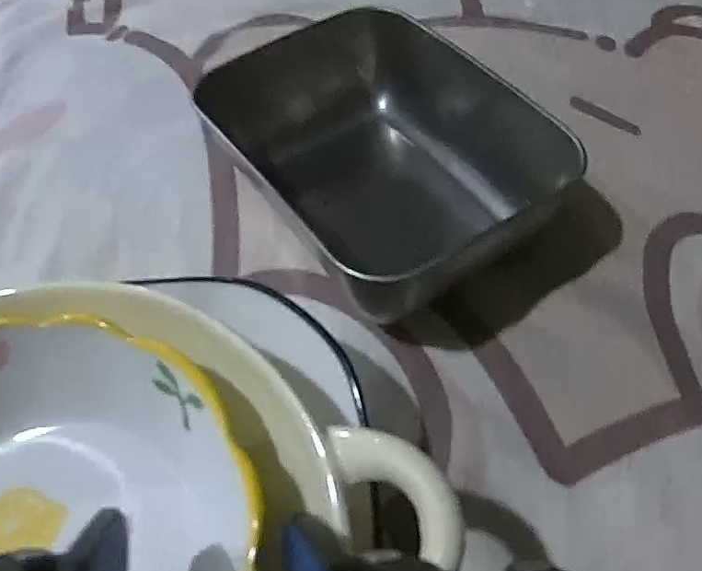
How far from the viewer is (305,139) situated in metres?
0.302

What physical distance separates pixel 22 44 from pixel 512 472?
1.254 ft

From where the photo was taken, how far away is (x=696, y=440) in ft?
0.705

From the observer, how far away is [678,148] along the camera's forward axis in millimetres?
292

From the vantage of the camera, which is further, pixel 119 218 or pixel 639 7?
pixel 639 7

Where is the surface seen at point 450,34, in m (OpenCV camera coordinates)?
(0.057, -0.134, 0.346)

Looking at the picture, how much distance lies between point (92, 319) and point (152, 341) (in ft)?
0.063

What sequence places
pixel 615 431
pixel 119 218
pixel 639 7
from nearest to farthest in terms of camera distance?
pixel 615 431, pixel 119 218, pixel 639 7

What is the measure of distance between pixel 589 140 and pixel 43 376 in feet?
0.816

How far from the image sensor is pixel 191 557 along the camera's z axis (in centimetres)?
15.4

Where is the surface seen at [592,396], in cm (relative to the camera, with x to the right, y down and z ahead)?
(8.6, 3.6, 22.7)

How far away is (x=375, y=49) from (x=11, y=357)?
0.207 metres

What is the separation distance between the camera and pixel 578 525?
202mm

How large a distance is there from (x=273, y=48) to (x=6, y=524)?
214 millimetres

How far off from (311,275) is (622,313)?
12.1cm

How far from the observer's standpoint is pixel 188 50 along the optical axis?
35.7 centimetres

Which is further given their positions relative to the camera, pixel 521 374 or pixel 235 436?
pixel 521 374

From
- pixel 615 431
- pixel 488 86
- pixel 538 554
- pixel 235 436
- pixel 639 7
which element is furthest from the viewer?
pixel 639 7

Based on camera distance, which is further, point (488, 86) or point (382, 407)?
point (488, 86)

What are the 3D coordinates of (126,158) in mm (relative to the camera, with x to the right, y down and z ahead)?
(-106, -63, 313)

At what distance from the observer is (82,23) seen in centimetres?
38.9

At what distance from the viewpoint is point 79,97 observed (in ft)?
1.134

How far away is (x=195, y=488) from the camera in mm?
163
